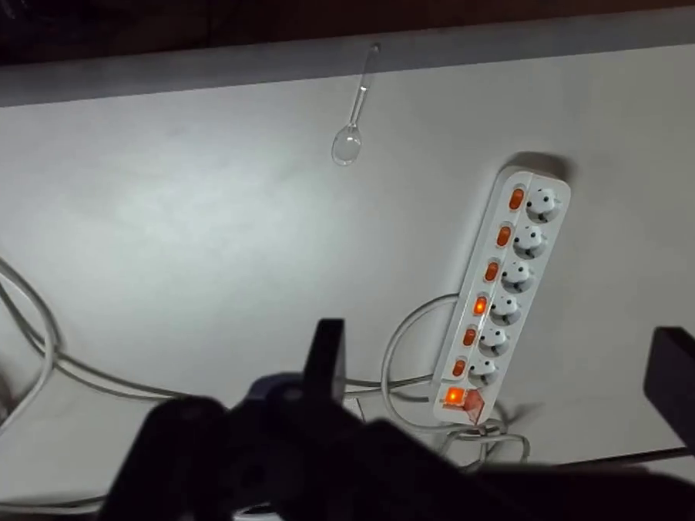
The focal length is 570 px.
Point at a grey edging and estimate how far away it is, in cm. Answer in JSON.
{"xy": [206, 69], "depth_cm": 54.4}
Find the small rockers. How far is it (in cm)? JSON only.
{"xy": [503, 236], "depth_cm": 60.7}
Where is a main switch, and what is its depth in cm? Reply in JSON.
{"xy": [454, 397], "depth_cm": 69.1}
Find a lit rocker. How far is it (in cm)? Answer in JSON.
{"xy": [480, 304], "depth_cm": 63.8}
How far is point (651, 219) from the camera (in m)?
0.666
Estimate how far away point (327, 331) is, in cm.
14.6
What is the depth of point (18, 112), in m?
0.540
